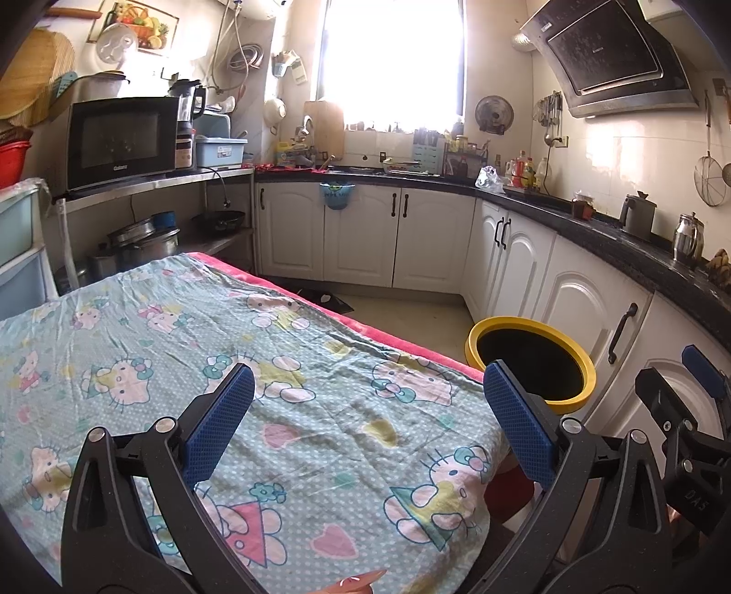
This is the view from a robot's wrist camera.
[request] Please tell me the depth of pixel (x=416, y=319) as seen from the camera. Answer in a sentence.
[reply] Looking through the camera, pixel (x=416, y=319) is about 5.1 feet away.
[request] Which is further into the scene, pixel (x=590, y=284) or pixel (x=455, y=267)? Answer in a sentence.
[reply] Of pixel (x=590, y=284) and pixel (x=455, y=267), the one sitting further away is pixel (x=455, y=267).
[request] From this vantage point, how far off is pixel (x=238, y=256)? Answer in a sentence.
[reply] From the lens, pixel (x=238, y=256) is about 5.3 feet away.
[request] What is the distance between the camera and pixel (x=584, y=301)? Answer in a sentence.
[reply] Pixel (x=584, y=301) is at a depth of 1.7 feet.
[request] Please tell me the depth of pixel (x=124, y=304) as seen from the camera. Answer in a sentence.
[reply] In camera coordinates, pixel (x=124, y=304) has a depth of 1.3 feet.
